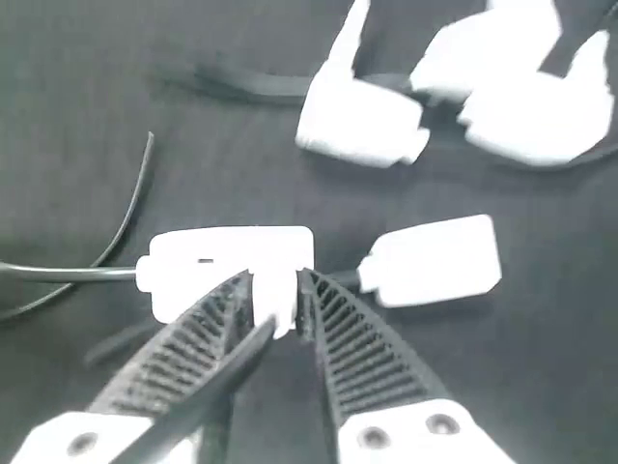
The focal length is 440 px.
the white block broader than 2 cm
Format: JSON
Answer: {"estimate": true}
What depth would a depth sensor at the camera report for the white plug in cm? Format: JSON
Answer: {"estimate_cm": 13.6}
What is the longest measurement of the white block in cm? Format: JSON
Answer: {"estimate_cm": 6.0}
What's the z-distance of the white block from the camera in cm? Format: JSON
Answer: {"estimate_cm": 18.8}
